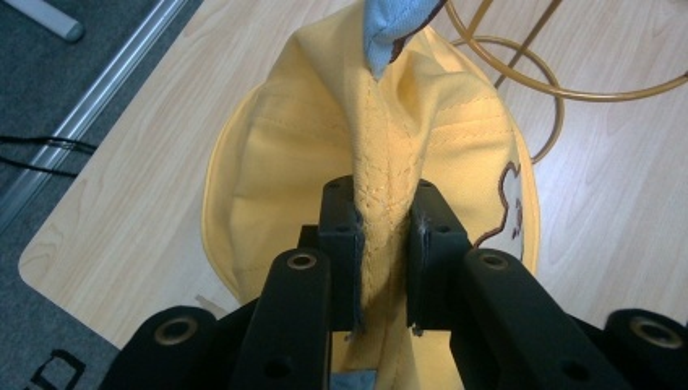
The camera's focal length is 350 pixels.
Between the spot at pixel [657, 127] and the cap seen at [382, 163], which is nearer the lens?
cap seen at [382, 163]
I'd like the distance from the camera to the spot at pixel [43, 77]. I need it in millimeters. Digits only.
1150
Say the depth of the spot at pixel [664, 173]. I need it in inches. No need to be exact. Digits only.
14
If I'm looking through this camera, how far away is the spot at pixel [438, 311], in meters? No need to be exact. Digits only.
0.08
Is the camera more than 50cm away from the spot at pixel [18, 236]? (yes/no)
yes
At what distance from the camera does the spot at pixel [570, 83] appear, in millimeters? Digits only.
371
